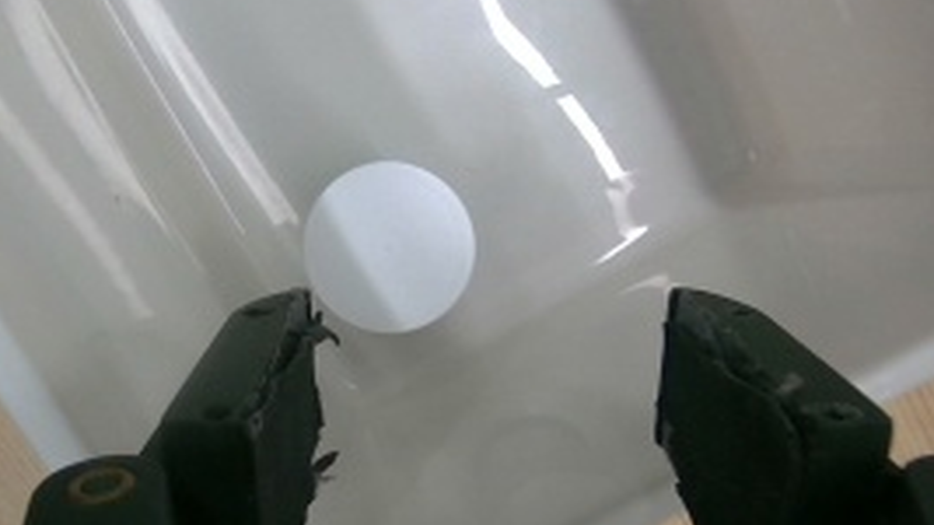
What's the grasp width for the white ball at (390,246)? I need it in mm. 40
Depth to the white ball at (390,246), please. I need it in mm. 178
